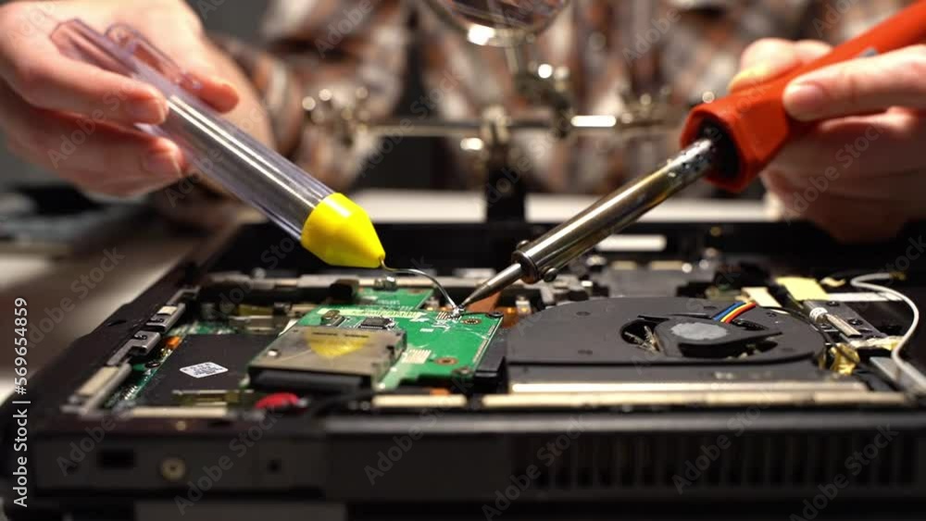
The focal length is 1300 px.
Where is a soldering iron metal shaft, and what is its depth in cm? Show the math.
Position in the image: (602, 219)
Opposite edges: (461, 304), (717, 147)
Apparent span = sqrt((717 - 461)^2 + (304 - 147)^2) = 300 px
True span: about 8.4 cm
Depth = focal length * true span / apparent span = 1300 * 8.4 / 300 = 36.4 cm
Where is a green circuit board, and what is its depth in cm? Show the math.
Position in the image: (424, 341)
Opposite edges: (302, 318), (483, 352)
Apparent span = sqrt((483 - 302)^2 + (352 - 318)^2) = 184 px
True span: about 4.8 cm
Depth = focal length * true span / apparent span = 1300 * 4.8 / 184 = 33.9 cm
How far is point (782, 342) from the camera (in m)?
0.327
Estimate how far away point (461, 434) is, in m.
0.287
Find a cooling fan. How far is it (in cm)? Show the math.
Position in the image: (661, 334)
Opposite edges: (511, 334), (817, 334)
Apparent span = 817 - 511 = 306 px
True span: about 7.8 cm
Depth = focal length * true span / apparent span = 1300 * 7.8 / 306 = 33.1 cm
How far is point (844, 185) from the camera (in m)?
0.432
